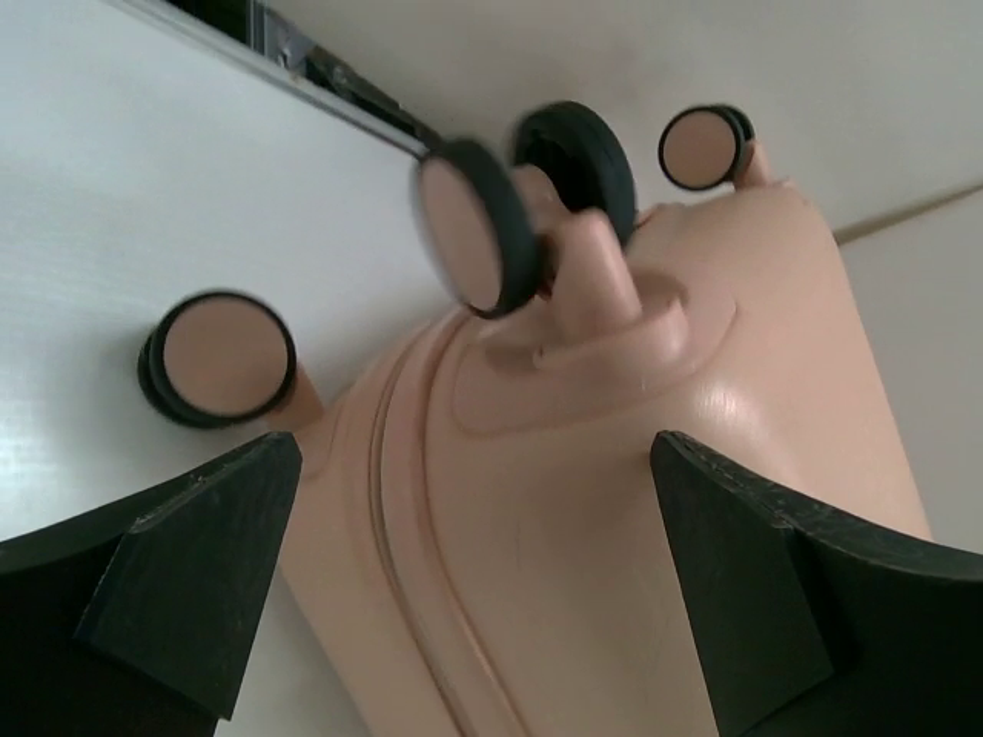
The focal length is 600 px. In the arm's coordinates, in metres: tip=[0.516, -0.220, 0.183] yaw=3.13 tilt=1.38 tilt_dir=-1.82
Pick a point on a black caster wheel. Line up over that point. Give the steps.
Black caster wheel: pixel (217, 364)
Where the gripper would land: (170, 514)
Offset right in the picture ~ -0.011 m (as if seen from straight overhead; perspective puts the point's pixel right of the landing spot)
Offset up in the picture ~ 0.052 m
Picture right, in the arm's axes = (cos(yaw), sin(yaw)) = (cos(3.13), sin(3.13)) = (-1.000, 0.012)
Picture up, in the arm's axes = (-sin(yaw), cos(yaw)) = (-0.012, -1.000)
Move = offset right * picture right + offset up * picture up = -0.011 * (-1.000, 0.012) + 0.052 * (-0.012, -1.000) = (0.010, -0.052) m
Target = tip + move = (0.516, -0.220) + (0.010, -0.052) = (0.526, -0.272) m
Length of the move = sqrt(0.010**2 + (-0.052)**2) = 0.053 m
Lined up before the move (within 0.02 m)? 0.053 >= 0.02, so no
